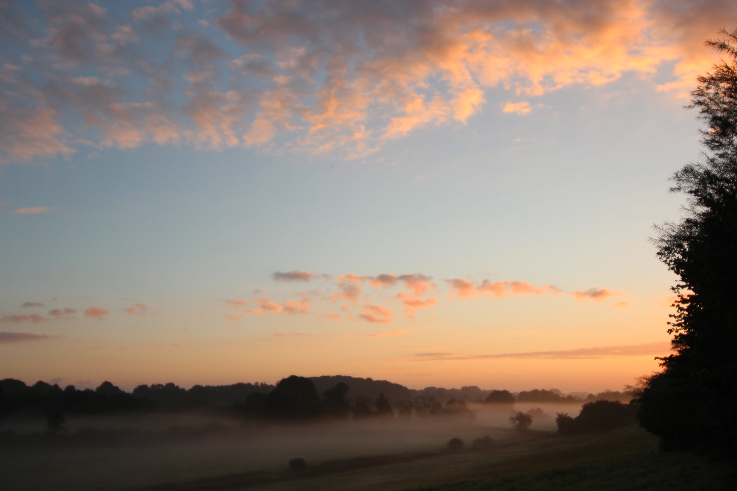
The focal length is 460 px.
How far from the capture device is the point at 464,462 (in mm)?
64625

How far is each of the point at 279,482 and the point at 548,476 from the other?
3754 cm

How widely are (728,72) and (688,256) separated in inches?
346

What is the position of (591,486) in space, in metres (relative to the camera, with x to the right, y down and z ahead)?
(12.31, 13.30, 25.45)

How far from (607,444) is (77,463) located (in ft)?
255

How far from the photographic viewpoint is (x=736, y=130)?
20.8 metres

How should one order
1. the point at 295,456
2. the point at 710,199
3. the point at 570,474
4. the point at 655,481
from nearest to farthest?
the point at 710,199 → the point at 655,481 → the point at 570,474 → the point at 295,456

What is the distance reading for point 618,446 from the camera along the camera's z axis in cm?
5281

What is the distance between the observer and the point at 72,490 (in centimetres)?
5291

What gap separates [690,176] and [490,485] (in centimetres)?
2225

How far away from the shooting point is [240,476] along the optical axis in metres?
60.4

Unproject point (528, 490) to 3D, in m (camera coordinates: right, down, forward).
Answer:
(9.27, 14.23, 26.77)

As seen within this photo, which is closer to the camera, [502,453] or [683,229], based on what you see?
[683,229]

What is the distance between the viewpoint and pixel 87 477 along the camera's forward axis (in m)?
60.4

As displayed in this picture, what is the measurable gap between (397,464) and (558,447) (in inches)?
1076

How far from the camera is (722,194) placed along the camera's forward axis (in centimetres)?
2002

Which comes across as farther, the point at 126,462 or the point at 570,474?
the point at 126,462

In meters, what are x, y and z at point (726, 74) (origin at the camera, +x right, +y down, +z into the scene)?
(16.63, -7.93, 21.42)

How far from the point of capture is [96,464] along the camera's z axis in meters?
71.6

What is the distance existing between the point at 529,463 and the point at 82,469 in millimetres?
62116

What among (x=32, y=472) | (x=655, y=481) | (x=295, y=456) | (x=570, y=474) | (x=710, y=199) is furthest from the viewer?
(x=295, y=456)

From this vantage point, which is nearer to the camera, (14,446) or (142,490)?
(142,490)

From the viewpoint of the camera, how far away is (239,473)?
6194cm
